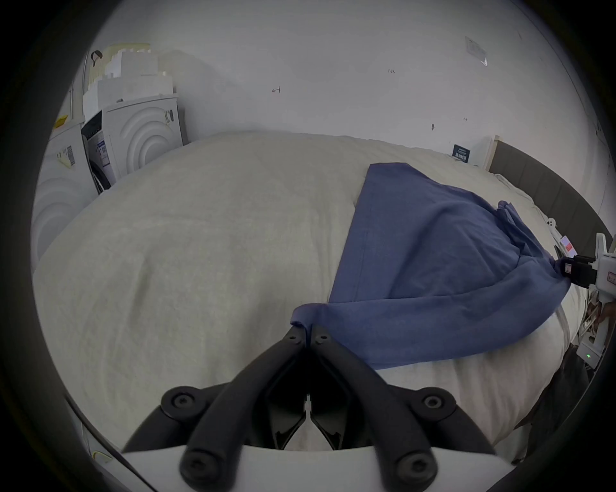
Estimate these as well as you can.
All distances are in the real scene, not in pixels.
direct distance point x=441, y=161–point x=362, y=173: 0.66 meters.
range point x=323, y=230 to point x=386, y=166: 0.27 meters.
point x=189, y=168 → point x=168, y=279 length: 0.35 meters.
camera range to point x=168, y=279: 0.14 meters.
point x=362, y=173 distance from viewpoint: 0.35 meters.
